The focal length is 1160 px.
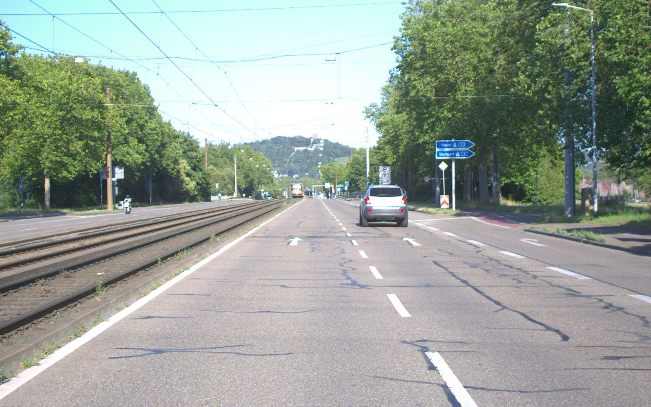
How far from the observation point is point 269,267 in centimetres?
2229

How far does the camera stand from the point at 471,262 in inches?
956

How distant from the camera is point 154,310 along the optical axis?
14.5 meters

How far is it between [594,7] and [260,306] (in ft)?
126

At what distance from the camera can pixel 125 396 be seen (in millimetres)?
8431

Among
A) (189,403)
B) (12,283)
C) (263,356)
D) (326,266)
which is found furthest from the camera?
(326,266)

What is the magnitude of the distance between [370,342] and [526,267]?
39.2 feet

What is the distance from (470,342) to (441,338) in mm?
423

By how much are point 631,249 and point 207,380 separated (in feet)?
70.4

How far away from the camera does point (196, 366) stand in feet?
32.4

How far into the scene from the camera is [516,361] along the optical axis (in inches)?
408

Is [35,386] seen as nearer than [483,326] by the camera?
Yes

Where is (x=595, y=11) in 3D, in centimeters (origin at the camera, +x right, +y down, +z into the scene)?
(1179, -809, 5037)

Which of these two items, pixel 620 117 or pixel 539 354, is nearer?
pixel 539 354

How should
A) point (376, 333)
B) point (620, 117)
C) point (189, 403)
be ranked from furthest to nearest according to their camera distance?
1. point (620, 117)
2. point (376, 333)
3. point (189, 403)

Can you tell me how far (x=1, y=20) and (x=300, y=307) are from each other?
224 feet

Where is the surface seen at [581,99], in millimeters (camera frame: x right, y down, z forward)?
(11373, -4392, 51237)

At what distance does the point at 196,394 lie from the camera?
8600 mm

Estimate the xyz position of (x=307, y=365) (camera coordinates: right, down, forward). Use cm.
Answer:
(-14, 142, 1001)

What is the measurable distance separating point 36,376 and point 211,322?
3848mm

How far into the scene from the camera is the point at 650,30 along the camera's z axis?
40.0m

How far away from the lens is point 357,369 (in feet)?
32.3

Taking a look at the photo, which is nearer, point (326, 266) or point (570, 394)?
point (570, 394)
